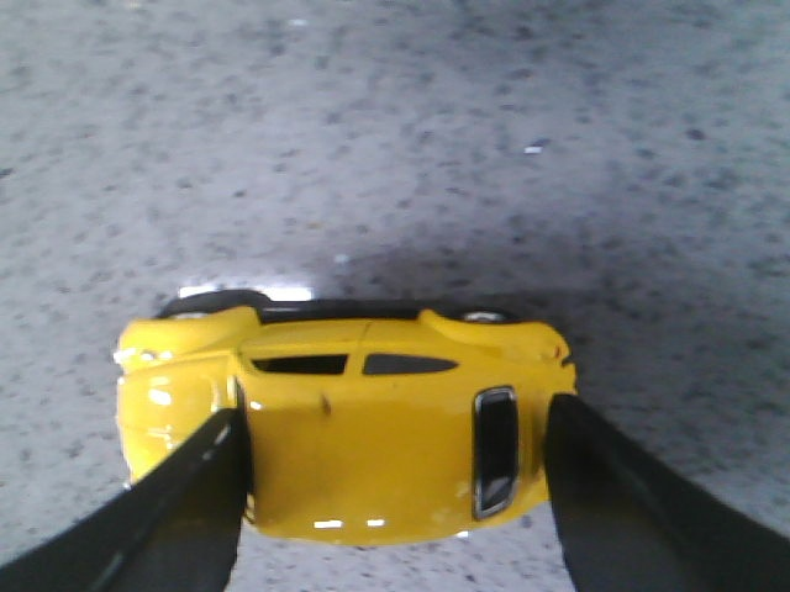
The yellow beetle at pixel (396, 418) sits 0.4 inches from the gripper's fingertips.
